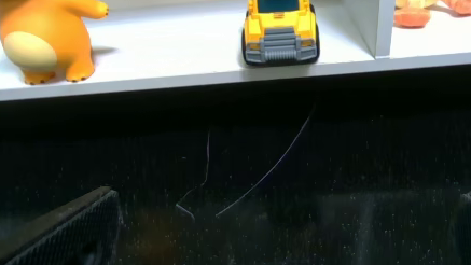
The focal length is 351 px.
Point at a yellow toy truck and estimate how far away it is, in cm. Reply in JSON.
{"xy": [280, 12], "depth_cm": 29.5}
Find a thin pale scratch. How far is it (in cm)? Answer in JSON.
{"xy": [267, 173], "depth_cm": 33.2}
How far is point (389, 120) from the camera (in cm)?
38.8
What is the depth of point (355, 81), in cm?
46.3
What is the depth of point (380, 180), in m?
0.313
